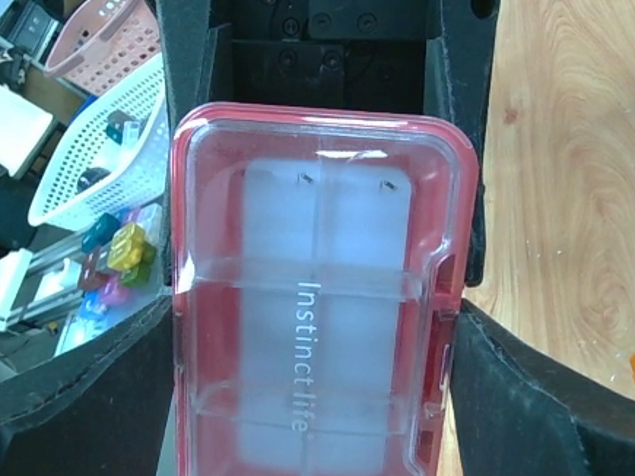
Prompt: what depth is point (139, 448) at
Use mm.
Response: 117 mm

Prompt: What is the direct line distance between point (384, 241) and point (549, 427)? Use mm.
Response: 59 mm

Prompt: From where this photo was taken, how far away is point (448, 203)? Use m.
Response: 0.121 m

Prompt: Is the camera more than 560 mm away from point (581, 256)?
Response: no

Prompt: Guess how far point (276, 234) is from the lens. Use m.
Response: 0.128 m

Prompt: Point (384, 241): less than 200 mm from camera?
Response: yes

